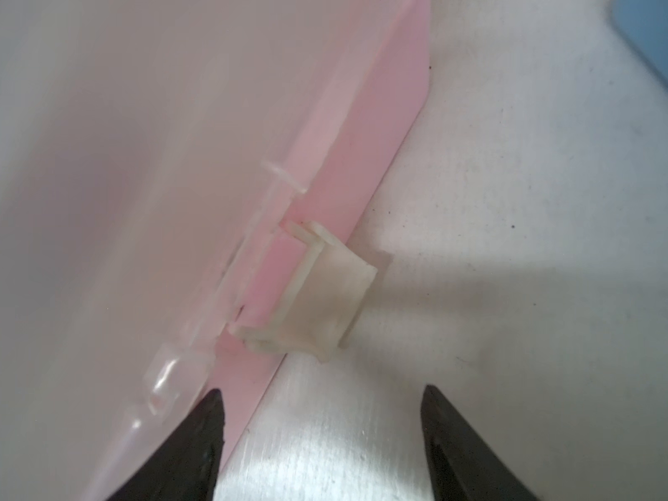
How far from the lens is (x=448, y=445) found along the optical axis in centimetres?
8.0

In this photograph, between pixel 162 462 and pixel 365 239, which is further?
pixel 365 239

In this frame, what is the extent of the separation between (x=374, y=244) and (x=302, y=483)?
0.371ft

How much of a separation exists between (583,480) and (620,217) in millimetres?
91

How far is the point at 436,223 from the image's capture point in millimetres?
141

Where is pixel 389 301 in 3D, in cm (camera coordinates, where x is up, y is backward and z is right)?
(-2.3, -14.0, 2.6)

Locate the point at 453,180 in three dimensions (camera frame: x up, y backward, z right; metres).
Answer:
(0.032, -0.143, 0.057)

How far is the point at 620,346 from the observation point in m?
0.11

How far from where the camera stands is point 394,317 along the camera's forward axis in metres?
0.14

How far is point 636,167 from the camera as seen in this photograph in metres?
0.12

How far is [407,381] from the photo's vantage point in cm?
13.0

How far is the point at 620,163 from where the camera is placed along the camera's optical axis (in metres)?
0.12

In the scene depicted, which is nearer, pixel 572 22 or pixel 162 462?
pixel 162 462

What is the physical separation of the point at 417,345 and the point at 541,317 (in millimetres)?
49

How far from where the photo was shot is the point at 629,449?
10.4 cm

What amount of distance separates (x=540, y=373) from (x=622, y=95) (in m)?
0.11

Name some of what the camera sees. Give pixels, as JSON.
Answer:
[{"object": "little white clip", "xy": [325, 299]}]

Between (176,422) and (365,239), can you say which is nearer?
(176,422)
